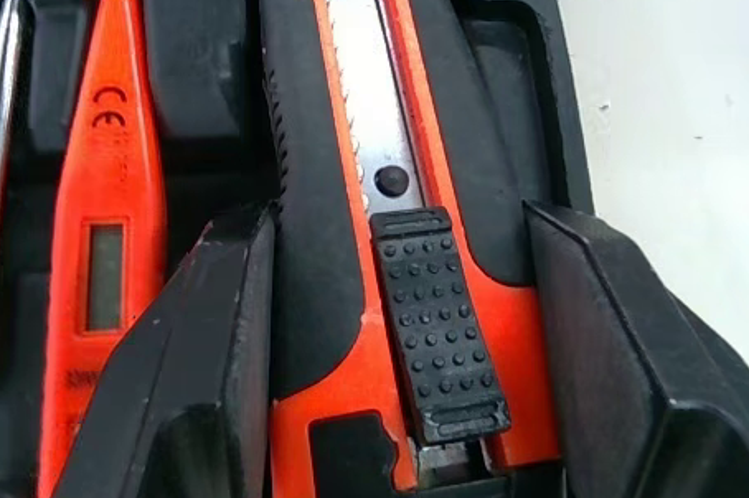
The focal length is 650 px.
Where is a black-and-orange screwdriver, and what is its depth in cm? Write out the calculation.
Pixel: (109, 223)
Edges: (56, 209), (165, 216)
Size in pixels = sqrt((165 - 56)^2 + (216 - 209)^2) = 109 px
Actual size ≈ 1.7 cm
Depth = focal length * actual size / size in pixels = 650 * 1.7 / 109 = 10.1 cm
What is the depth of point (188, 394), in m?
0.062
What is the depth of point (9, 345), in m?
0.103
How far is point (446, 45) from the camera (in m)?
0.115
